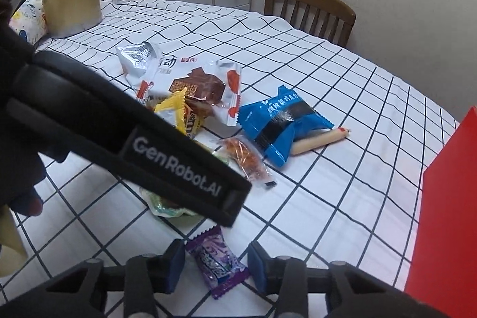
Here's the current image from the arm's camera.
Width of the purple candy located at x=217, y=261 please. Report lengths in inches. 0.9
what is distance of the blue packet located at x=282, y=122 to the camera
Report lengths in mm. 194
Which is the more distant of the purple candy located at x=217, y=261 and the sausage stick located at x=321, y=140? sausage stick
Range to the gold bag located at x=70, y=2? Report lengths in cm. 36.3
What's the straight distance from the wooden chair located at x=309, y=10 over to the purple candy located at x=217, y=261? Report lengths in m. 1.101
